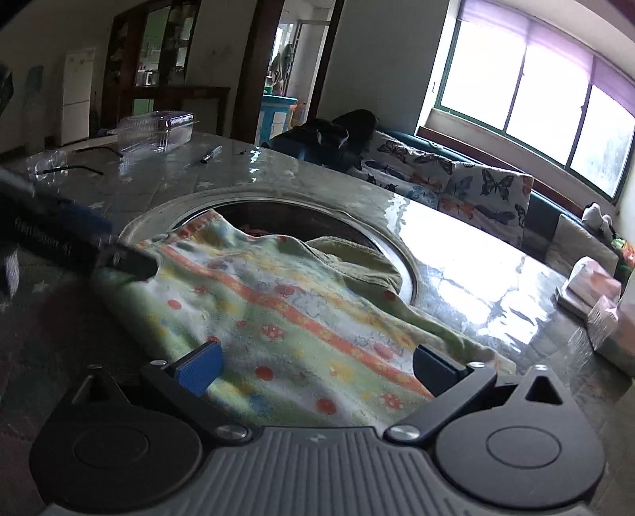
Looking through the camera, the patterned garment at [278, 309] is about nineteen centimetres away.
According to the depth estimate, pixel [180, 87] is two hundred two centimetres from the camera.
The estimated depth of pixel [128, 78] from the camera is two hundred ninety-seven centimetres.
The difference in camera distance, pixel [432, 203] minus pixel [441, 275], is one hundred twenty-eight centimetres.
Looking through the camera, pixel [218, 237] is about twenty-six centimetres away.
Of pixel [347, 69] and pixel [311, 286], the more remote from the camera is pixel [347, 69].
